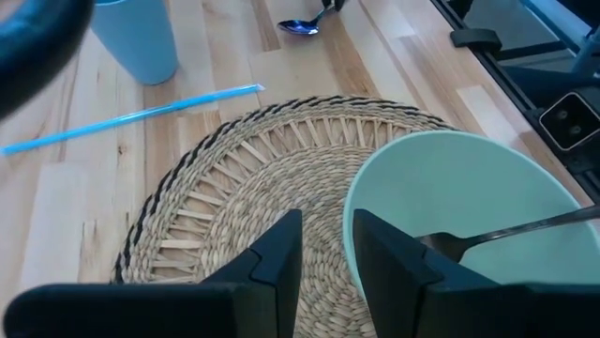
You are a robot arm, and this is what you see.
Of the spot at pixel (306, 268) and the spot at pixel (191, 139), the one with the larger depth is the spot at pixel (191, 139).
The depth of the spot at pixel (310, 282) is twenty-four centimetres.
Measured from the camera, the farther of the spot at pixel (488, 164) and the spot at pixel (278, 38) is the spot at pixel (278, 38).
The spot at pixel (134, 158) lies at roughly thirty centimetres from the camera.
The photo places the spot at pixel (503, 155) at a depth of twenty-one centimetres.
